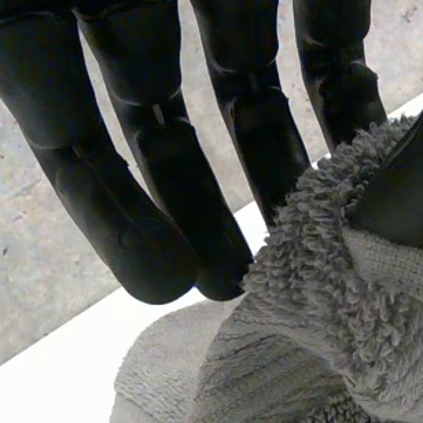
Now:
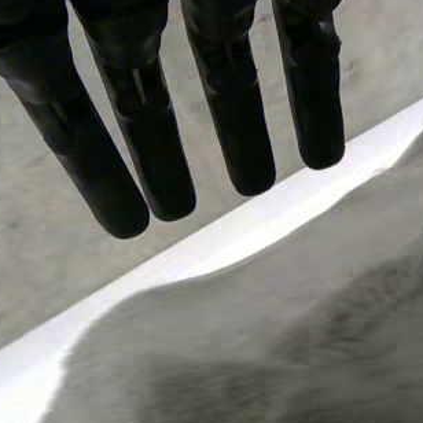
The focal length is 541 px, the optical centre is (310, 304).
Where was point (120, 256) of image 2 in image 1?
[105, 276]
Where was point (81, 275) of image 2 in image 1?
[70, 296]
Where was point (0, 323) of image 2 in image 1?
out of view
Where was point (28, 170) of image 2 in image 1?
[18, 199]
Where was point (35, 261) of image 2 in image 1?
[25, 285]
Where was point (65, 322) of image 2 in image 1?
[58, 341]
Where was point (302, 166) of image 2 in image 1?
hidden
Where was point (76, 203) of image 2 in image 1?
[63, 229]
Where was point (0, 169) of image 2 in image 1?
out of view
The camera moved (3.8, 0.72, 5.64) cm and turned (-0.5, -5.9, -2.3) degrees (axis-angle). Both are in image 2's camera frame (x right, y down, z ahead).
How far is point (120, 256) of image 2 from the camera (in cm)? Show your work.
In image 1: (105, 276)
Lens distortion: small
With the camera's turn undone = (105, 276) rotated by (0.5, 5.9, 2.3) degrees = (168, 265)
Shift in x = 168 - 120 = 48 px
Pixels from centre = 168 - 310 = -142 px
Depth = (focal length * move right - pixels from centre * move ahead) / shift = (541 * 3.8 - (-142) * 5.64) / 48 = (2055.8 - (-800.88)) / 48 = 2856.68 / 48 = 59.5 cm
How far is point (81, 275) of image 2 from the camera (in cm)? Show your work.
In image 1: (70, 296)
Lens distortion: small
With the camera's turn undone = (70, 296) rotated by (0.5, 5.9, 2.3) degrees = (134, 284)
Shift in x = 134 - 81 = 53 px
Pixels from centre = 134 - 310 = -176 px
Depth = (focal length * move right - pixels from centre * move ahead) / shift = (541 * 3.8 - (-176) * 5.64) / 53 = (2055.8 - (-992.64)) / 53 = 3048.44 / 53 = 57.5 cm
